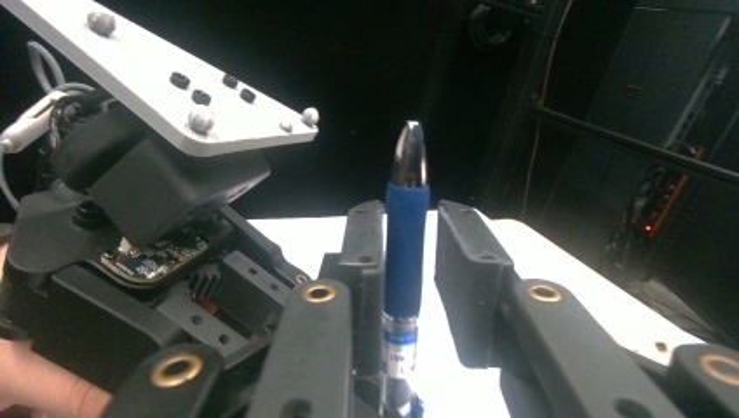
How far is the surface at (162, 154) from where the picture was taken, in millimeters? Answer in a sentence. The distance from the camera to the surface at (162, 154) is 78 mm.
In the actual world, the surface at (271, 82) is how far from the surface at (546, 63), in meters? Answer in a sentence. A straight line from the surface at (271, 82) to the surface at (546, 63) would be 0.915 m long.
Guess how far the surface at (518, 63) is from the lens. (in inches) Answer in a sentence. In this image, the depth of the surface at (518, 63) is roughly 50.7 in.
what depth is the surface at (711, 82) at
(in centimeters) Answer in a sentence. The surface at (711, 82) lies at roughly 157.8 cm from the camera.
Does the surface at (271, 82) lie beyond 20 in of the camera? Yes
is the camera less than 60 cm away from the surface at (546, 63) No
